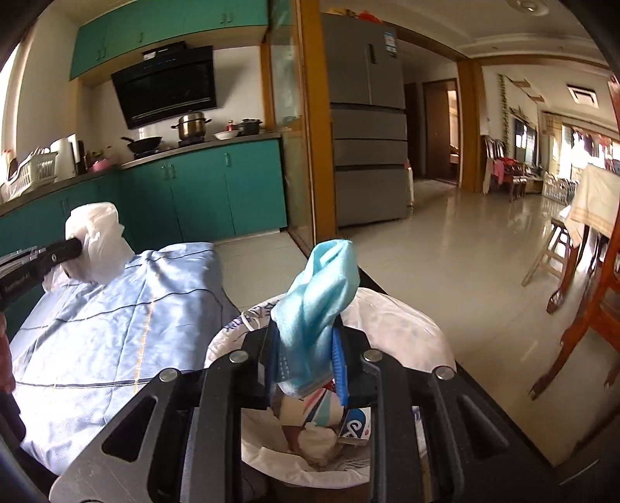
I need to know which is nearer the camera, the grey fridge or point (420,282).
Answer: point (420,282)
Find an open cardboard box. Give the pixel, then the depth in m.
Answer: There isn't an open cardboard box in this view.
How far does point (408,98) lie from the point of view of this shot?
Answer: 3.88 m
